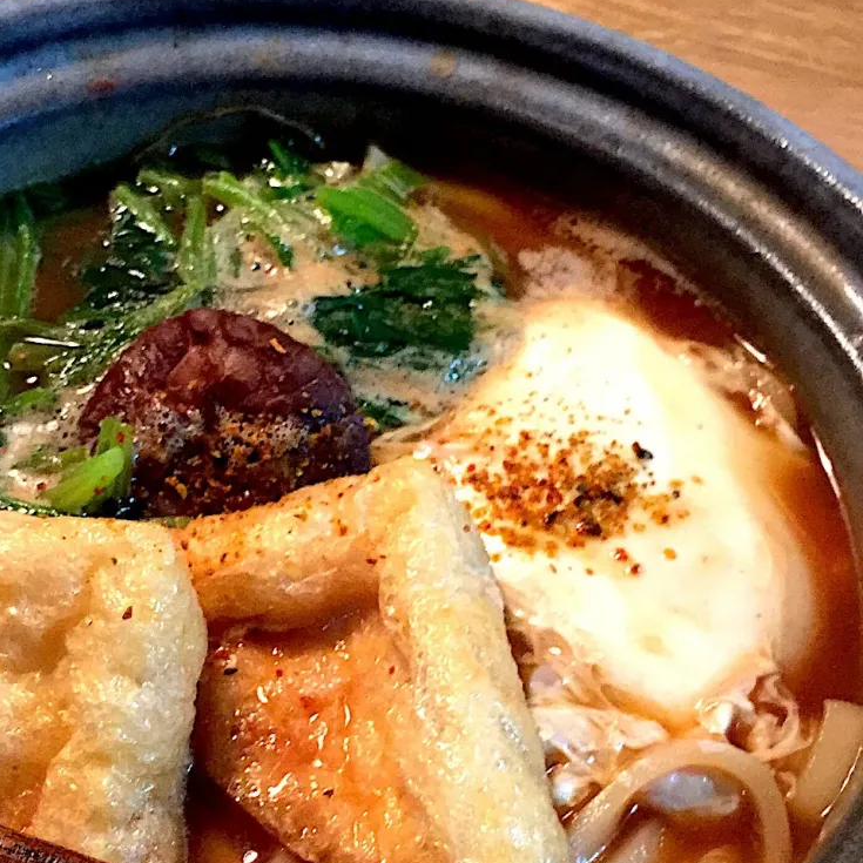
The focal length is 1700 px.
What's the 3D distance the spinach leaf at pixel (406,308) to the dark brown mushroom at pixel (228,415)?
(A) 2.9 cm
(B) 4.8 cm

B

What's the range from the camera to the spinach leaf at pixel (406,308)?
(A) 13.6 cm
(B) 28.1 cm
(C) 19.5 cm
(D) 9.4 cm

B

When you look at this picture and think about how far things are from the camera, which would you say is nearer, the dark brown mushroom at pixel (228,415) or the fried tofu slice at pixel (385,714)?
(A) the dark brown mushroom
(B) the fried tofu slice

B

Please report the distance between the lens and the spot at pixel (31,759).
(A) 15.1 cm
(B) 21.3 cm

B

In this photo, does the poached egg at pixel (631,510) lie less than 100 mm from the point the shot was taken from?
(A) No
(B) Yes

A

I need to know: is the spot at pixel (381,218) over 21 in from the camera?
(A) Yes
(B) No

B

